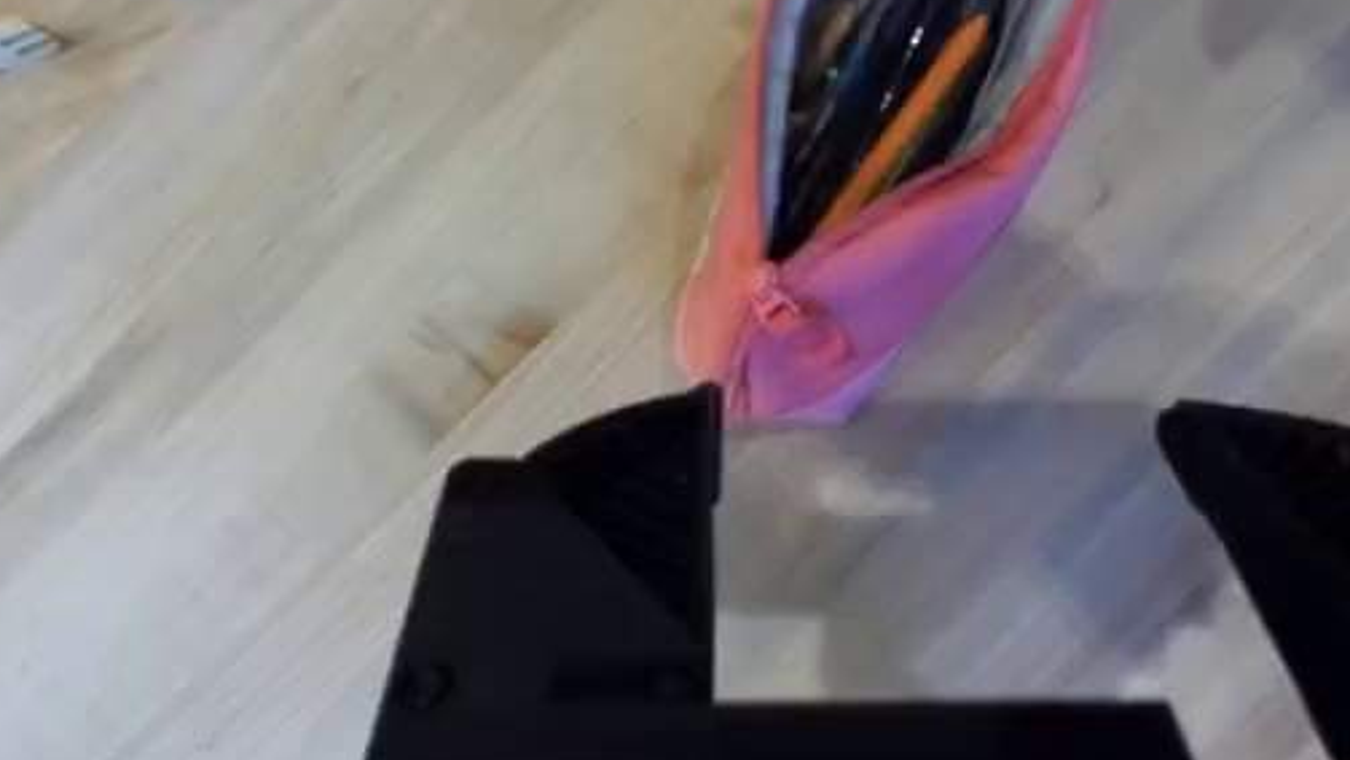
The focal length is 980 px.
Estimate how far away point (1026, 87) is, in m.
0.330
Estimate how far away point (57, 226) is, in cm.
45.4
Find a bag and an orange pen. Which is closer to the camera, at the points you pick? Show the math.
Bag: pixel (798, 323), depth: about 31.0 cm
Orange pen: pixel (964, 44), depth: about 36.7 cm
Comparison: 31.0 < 36.7
Closer to the camera: bag
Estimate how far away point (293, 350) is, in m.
0.428
